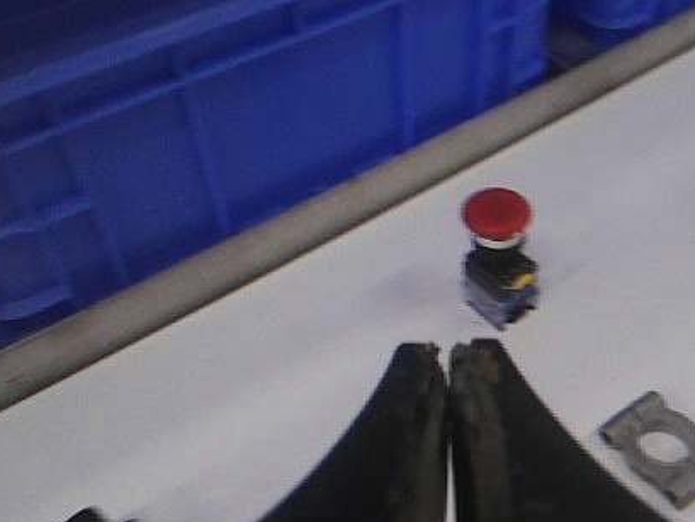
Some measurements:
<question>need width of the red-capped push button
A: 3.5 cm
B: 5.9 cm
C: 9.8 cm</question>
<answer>A</answer>
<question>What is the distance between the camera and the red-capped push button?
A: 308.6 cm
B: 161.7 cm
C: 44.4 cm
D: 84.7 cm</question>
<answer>C</answer>
